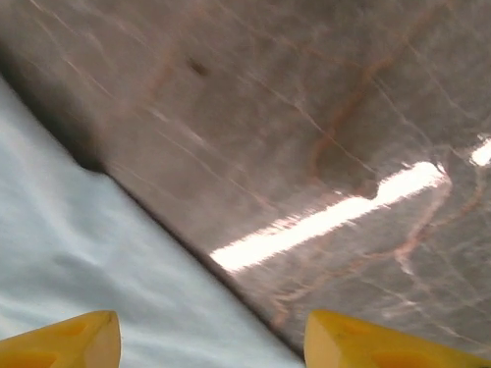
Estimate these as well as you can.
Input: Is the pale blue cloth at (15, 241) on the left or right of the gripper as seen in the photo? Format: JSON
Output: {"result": "left"}
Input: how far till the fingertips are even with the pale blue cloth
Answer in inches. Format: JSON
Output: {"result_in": 2.8}
